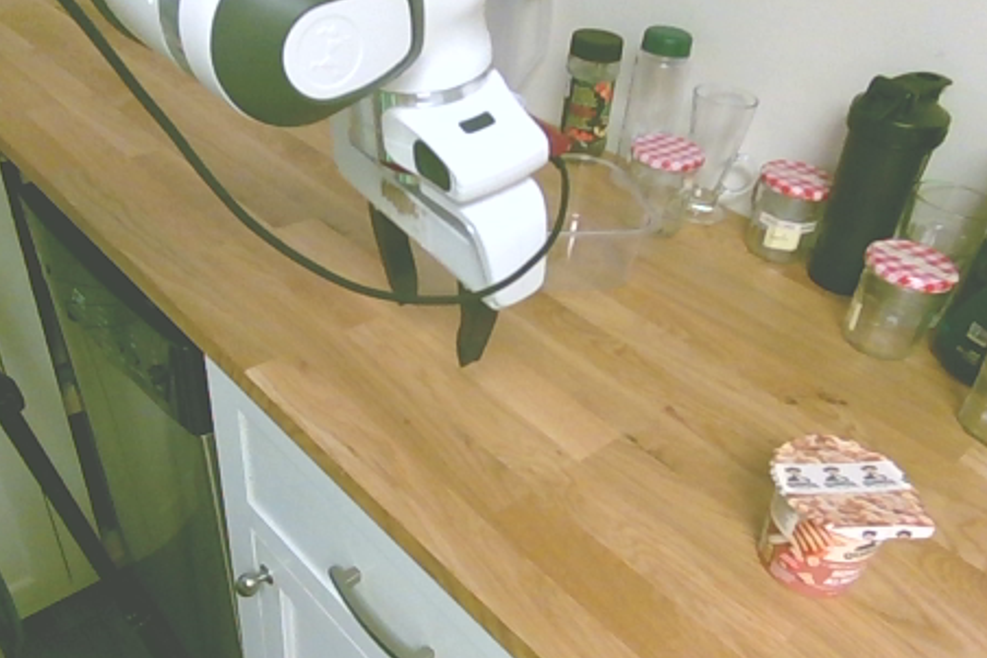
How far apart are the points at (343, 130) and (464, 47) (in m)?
0.152
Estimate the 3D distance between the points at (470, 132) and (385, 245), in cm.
18.1
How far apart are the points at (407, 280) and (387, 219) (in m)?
0.064
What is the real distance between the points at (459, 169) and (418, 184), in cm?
8.2
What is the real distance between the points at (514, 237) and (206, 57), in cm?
18.9
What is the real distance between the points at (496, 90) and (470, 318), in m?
0.152
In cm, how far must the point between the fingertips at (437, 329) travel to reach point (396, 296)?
4.3
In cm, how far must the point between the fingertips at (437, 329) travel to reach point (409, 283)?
4.4
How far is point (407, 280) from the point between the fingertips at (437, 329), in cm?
4.5
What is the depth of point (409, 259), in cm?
65.0
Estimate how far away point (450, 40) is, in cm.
45.5
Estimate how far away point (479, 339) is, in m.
0.607
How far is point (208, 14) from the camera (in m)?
0.375
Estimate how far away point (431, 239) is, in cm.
55.3
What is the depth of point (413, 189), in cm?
54.7
